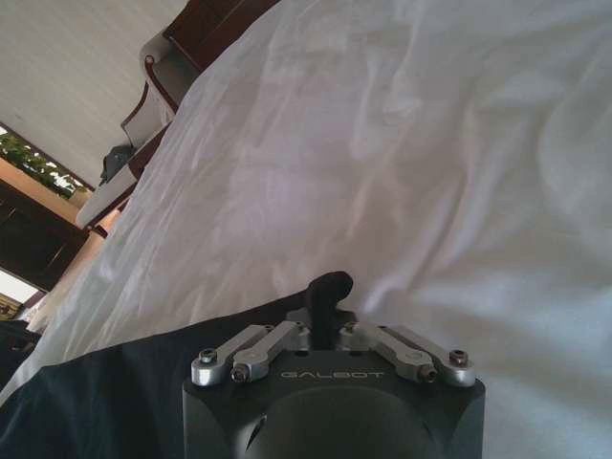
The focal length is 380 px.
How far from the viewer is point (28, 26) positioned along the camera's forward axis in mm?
3104

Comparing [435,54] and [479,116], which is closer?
[479,116]

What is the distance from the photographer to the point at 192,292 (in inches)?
14.43

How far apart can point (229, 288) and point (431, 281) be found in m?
0.188

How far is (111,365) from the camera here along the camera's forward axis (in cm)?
35.2

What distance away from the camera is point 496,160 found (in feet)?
0.729

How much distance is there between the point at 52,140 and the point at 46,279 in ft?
5.090

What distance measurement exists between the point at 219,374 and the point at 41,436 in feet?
1.108

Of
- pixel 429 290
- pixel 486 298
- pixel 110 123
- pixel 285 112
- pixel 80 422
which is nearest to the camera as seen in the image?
pixel 486 298

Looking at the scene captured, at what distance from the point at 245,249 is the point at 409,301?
0.193 metres

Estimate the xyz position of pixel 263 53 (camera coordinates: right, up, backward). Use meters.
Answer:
(-0.086, 0.409, -0.846)

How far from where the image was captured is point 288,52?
26.91 inches

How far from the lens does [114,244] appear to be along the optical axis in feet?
2.171

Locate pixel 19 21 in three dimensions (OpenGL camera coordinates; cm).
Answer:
(-233.8, 175.5, -308.2)

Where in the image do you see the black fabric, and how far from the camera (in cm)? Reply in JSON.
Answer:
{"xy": [115, 401], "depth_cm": 31.0}

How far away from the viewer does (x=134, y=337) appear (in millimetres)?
383

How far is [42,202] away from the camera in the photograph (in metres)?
4.331

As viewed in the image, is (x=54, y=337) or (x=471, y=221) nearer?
(x=471, y=221)
